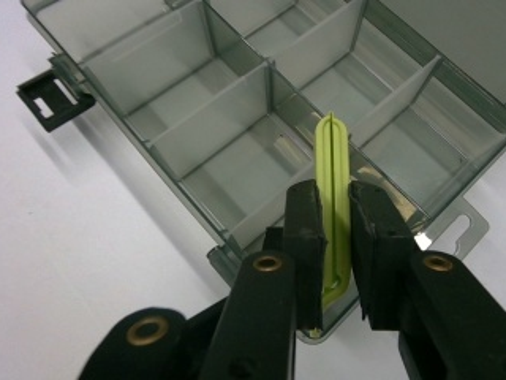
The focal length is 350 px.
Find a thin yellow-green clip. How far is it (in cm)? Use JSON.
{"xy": [331, 152], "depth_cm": 9.0}
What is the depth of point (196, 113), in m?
0.142
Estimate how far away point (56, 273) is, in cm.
15.6
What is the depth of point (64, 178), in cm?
17.1
